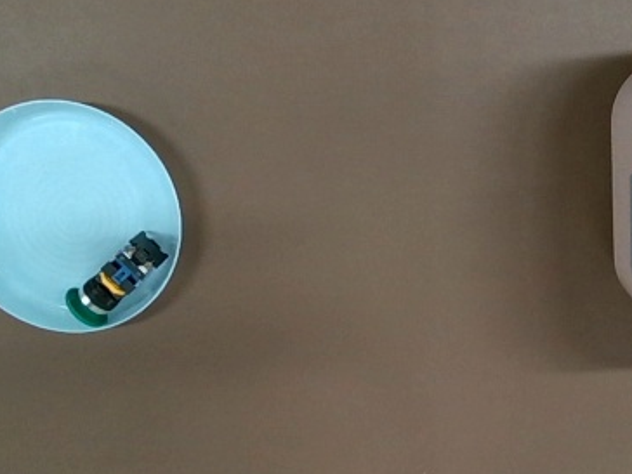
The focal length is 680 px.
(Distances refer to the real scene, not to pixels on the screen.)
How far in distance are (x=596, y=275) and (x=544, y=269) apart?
43 millimetres

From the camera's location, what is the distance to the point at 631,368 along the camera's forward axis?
543 mm

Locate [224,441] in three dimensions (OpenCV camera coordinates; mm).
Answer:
(-79, 180, 596)

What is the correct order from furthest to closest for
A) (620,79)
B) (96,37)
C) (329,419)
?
(329,419) > (96,37) > (620,79)

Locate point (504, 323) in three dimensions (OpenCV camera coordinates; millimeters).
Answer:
(157, 73, 547)

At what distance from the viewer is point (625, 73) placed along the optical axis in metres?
0.496

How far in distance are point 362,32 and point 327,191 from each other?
0.125m

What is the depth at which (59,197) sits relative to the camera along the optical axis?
563 mm

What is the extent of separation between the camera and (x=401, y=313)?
55.5 cm

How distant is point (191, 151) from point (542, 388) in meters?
0.350

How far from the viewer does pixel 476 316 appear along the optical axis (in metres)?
0.548

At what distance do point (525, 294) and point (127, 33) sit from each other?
1.227 feet

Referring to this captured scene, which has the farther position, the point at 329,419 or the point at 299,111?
the point at 329,419

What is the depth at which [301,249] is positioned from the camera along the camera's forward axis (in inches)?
21.76

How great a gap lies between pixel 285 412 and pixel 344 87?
27.8 centimetres

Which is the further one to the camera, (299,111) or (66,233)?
(66,233)

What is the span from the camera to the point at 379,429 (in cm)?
57.8

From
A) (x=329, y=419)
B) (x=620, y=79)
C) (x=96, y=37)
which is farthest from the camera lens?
(x=329, y=419)

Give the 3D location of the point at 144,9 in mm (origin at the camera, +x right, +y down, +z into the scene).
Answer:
(-128, -172, 527)

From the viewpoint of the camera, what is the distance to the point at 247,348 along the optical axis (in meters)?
0.576

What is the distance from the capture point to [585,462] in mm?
565

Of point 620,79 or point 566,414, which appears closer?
point 620,79

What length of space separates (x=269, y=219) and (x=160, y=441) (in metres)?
0.224
